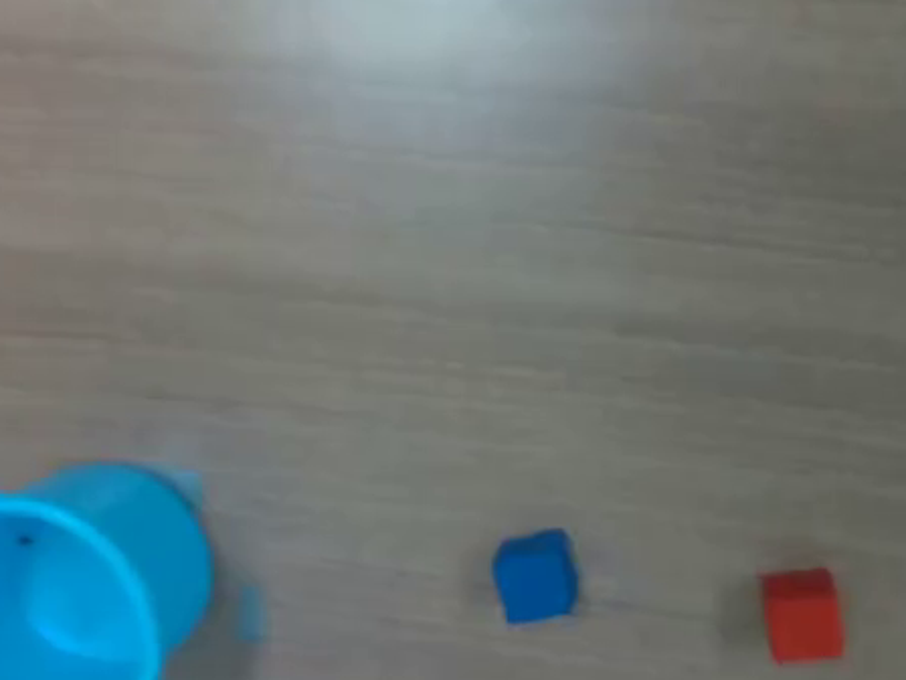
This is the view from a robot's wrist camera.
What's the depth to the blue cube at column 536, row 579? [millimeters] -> 456
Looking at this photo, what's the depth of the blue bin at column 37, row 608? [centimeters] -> 49.9
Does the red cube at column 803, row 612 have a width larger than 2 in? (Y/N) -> N
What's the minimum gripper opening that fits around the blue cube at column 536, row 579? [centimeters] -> 3.4
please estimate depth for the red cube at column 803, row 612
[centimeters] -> 44.8
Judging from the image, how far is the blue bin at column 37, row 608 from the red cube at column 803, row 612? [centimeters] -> 30.1
